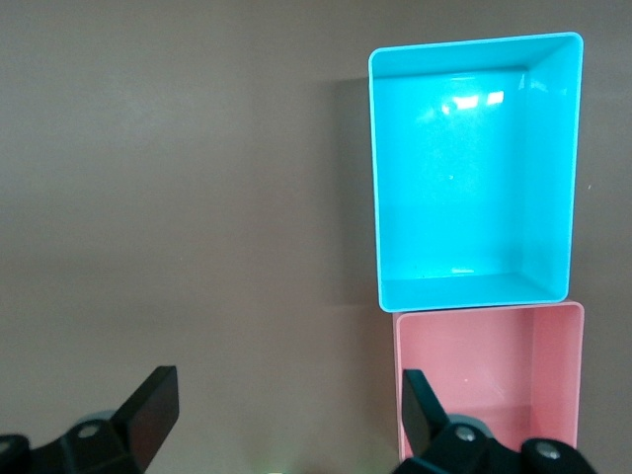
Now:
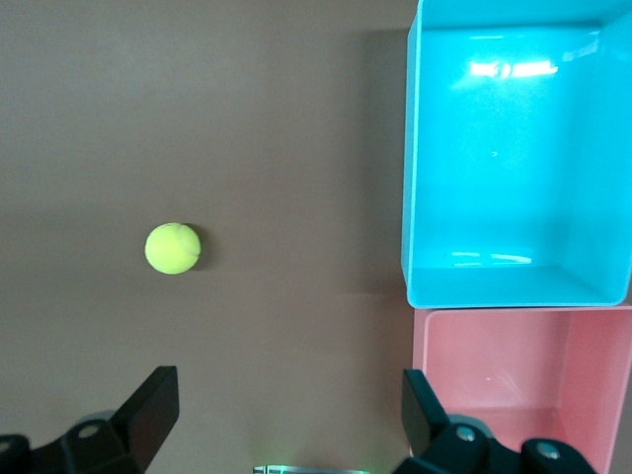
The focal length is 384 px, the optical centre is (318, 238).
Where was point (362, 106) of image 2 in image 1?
[335, 142]
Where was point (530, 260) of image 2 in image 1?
[489, 268]
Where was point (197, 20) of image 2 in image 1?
[193, 79]
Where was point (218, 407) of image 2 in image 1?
[220, 418]
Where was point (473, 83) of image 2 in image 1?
[427, 119]
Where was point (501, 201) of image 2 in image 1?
[460, 218]
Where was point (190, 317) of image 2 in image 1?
[192, 334]
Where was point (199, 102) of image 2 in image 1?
[197, 145]
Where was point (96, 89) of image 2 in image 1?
[109, 138]
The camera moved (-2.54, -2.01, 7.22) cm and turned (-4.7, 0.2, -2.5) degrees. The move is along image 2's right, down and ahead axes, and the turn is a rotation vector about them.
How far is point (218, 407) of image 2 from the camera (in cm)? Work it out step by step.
Same point in image 1: (220, 418)
Lens distortion: small
Without the rotation = (220, 418) rotated by (4.7, -0.2, 2.5) degrees = (215, 377)
Parallax in y = 377 - 407 = -30 px
Pixels from centre = 377 - 238 = 139 px
Depth = (focal length · move down - pixels from centre · move ahead) / parallax = (384 · (-2.01) - 139 · 7.22) / (-30) = (-771.84 - 1003.58) / (-30) = -1775.42 / (-30) = 59.2 cm
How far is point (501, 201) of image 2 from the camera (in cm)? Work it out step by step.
Same point in image 1: (460, 218)
Lens distortion: small
Without the rotation = (460, 218) rotated by (4.7, -0.2, 2.5) degrees = (461, 193)
Parallax in x = 461 - 501 = -40 px
Pixels from centre = 461 - 318 = 143 px
Depth = (focal length · move right - pixels from centre · move ahead) / parallax = (384 · (-2.54) - 143 · 7.22) / (-40) = (-975.36 - 1032.46) / (-40) = -2007.82 / (-40) = 50.2 cm
